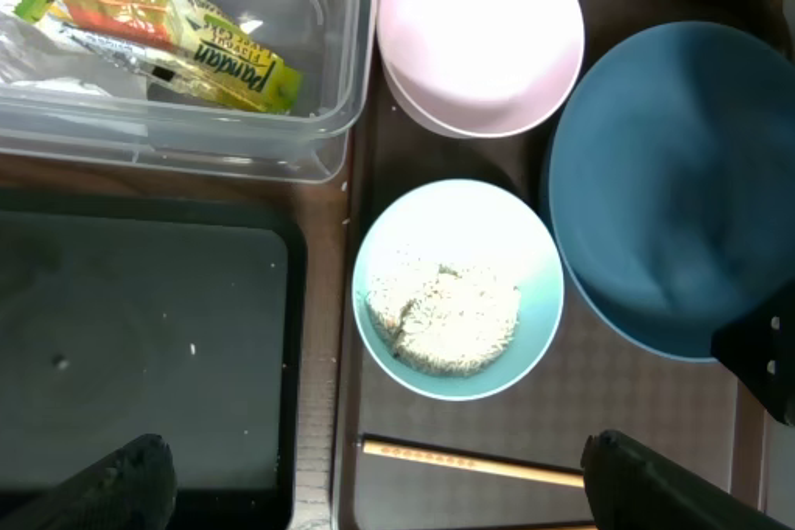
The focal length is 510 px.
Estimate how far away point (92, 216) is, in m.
0.285
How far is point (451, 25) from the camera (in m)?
0.316
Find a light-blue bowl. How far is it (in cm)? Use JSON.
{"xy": [459, 219], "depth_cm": 30.4}
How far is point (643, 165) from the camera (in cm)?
34.3
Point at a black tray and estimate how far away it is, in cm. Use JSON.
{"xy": [41, 288], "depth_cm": 28.2}
